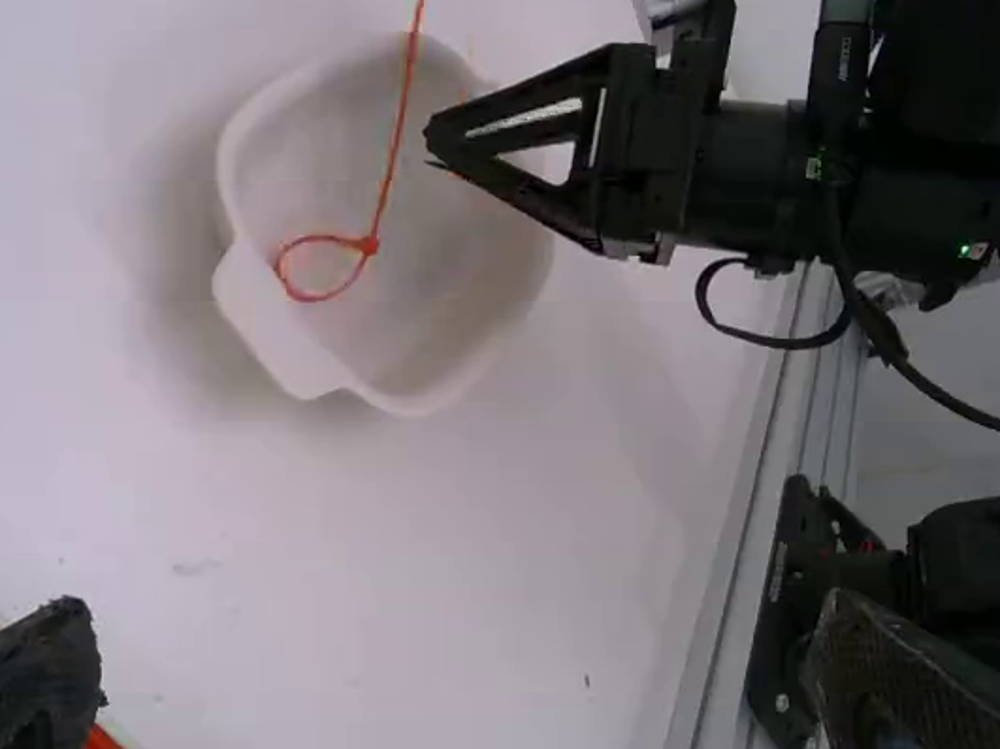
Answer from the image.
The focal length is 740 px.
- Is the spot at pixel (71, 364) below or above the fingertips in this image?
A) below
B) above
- B
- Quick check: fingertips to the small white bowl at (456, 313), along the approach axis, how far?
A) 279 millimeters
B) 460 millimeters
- A
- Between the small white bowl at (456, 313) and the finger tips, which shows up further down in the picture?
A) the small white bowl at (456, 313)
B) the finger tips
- B
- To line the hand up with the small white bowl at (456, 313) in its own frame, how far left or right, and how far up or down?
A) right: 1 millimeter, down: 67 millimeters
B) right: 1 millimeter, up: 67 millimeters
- A
